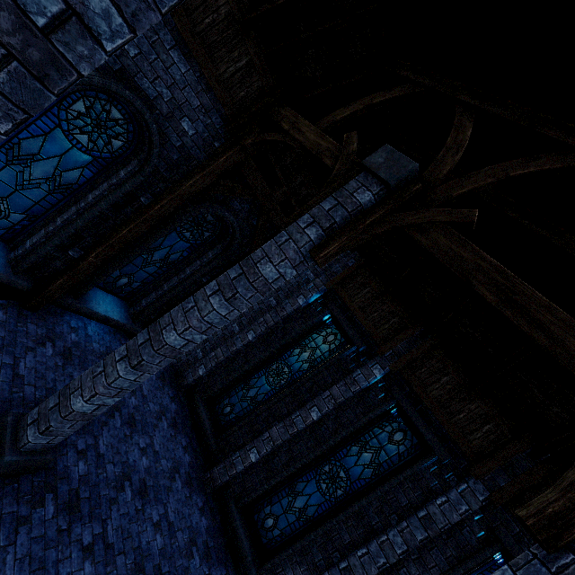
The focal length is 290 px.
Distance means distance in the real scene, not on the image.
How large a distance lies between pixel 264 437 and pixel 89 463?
3.87 m

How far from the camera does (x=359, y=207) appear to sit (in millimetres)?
3852

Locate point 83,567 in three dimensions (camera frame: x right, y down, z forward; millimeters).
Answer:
(-3091, 4232, 4348)

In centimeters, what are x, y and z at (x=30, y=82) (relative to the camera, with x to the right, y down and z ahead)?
(-149, -119, 166)

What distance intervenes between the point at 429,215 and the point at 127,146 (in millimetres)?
5696

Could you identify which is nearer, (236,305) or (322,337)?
(236,305)

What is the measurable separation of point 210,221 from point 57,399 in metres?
5.15

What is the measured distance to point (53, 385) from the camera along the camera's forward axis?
570 centimetres

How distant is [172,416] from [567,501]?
837 centimetres

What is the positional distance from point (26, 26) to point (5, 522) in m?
5.73

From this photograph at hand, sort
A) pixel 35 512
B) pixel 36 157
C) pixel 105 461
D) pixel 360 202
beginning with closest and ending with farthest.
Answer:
1. pixel 360 202
2. pixel 35 512
3. pixel 36 157
4. pixel 105 461

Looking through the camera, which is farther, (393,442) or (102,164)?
(393,442)

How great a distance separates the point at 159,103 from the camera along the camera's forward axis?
511 cm

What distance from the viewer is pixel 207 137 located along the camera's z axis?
232 inches

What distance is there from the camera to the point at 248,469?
25.1 feet

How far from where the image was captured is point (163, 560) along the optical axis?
5457 millimetres

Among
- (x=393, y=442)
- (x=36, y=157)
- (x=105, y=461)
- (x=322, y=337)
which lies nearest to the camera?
(x=36, y=157)

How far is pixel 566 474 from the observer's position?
2.30m

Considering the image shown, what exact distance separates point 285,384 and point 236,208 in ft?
17.0

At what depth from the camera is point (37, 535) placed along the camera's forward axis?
13.5 feet

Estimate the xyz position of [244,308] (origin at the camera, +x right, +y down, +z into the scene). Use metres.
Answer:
(-0.63, 0.31, 4.23)

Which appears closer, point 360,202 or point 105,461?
point 360,202

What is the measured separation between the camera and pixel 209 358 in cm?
927
